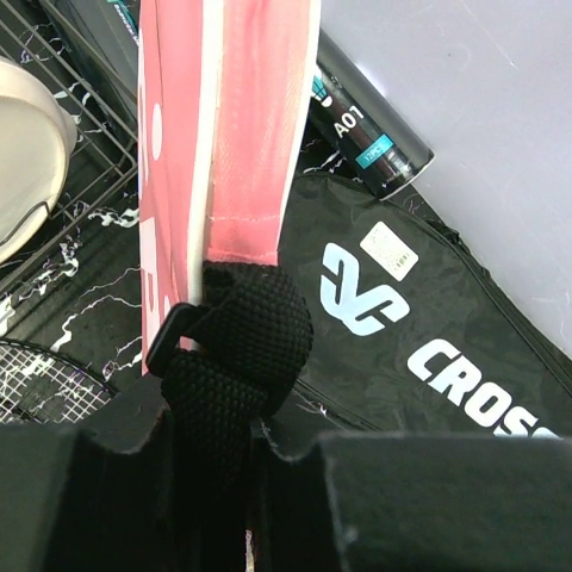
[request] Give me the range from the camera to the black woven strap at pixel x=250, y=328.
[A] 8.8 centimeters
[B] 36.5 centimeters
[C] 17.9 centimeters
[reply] A
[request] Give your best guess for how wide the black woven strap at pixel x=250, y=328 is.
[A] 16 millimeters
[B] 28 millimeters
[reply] B
